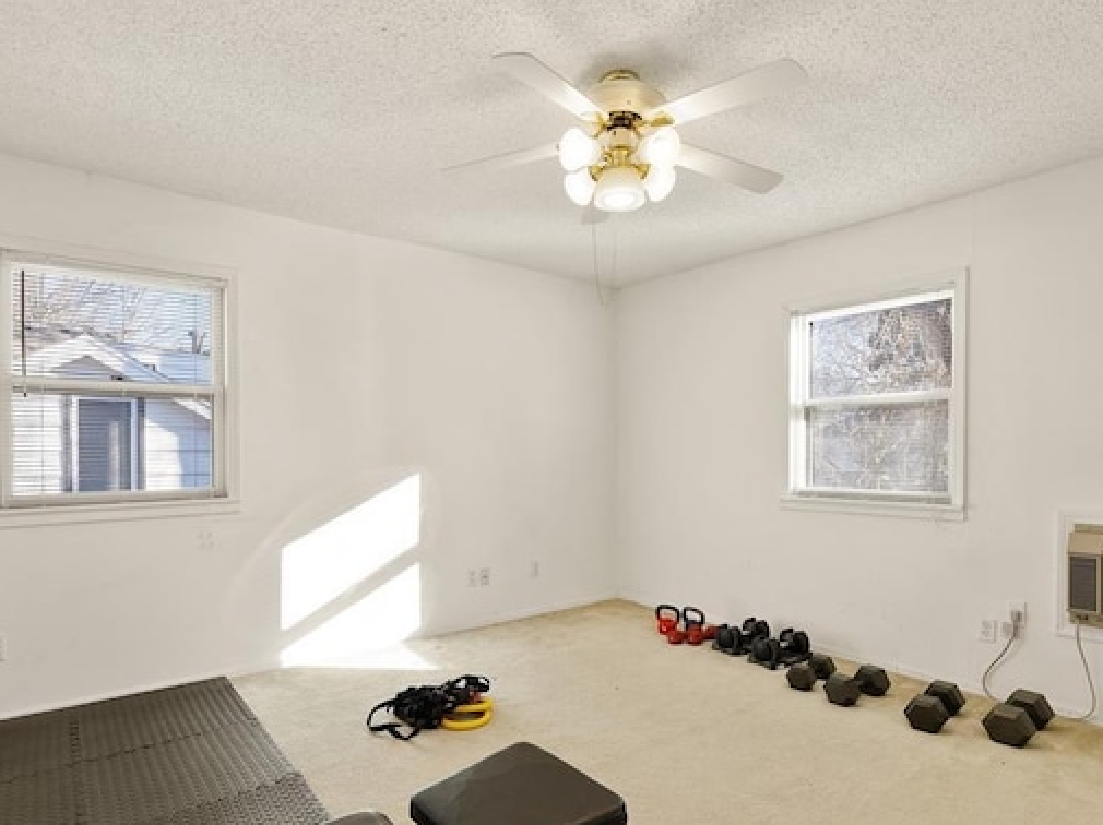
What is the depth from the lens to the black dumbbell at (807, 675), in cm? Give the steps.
Edges: (788, 685), (833, 661)
True size across the view ≈ 26.4 cm
Size in pixels = √((833 − 788)² + (685 − 661)²) = 51 px
Focal length ≈ 670 px
Depth = focal length × true size ÷ size in pixels = 670 × 26.4 ÷ 51 = 346.8 cm
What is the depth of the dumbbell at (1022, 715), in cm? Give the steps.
Edges: (991, 740), (1042, 694)
True size across the view ≈ 28.4 cm
Size in pixels = √((1042 − 991)² + (740 − 694)²) = 69 px
Depth = focal length × true size ÷ size in pixels = 670 × 28.4 ÷ 69 = 275.8 cm
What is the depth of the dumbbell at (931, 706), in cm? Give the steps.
Edges: (912, 728), (957, 685)
True size across the view ≈ 27.4 cm
Size in pixels = √((957 − 912)² + (728 − 685)²) = 62 px
Depth = focal length × true size ÷ size in pixels = 670 × 27.4 ÷ 62 = 296.1 cm
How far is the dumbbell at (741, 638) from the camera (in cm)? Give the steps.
Edges: (711, 644), (771, 630)
True size across the view ≈ 36.5 cm
Size in pixels = √((771 − 711)² + (644 − 630)²) = 62 px
Depth = focal length × true size ÷ size in pixels = 670 × 36.5 ÷ 62 = 394.4 cm
